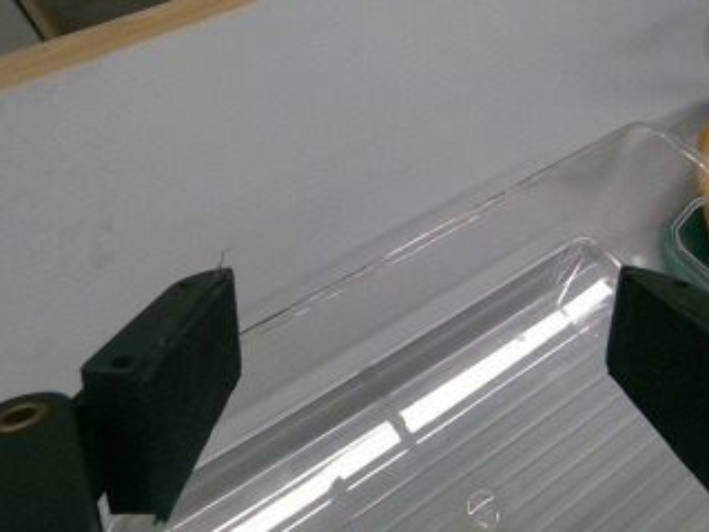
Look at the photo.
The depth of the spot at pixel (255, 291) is 243mm.
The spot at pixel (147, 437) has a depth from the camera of 67mm.
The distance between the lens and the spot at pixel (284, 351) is 223mm.
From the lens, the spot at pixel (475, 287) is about 234mm away.
